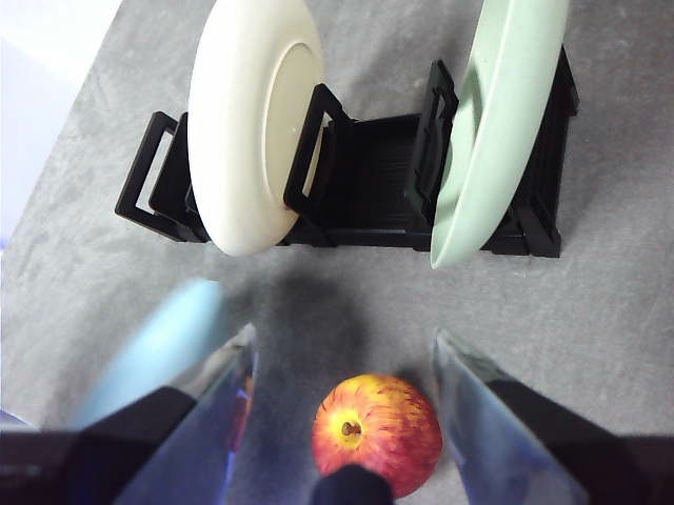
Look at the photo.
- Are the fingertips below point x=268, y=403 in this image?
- No.
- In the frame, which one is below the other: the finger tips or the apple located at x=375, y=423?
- The apple located at x=375, y=423.
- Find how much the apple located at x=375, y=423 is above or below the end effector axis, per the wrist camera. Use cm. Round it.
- 11 cm down.
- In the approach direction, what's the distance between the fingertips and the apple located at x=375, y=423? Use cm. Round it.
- 9 cm.
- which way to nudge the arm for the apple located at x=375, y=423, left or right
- Right.
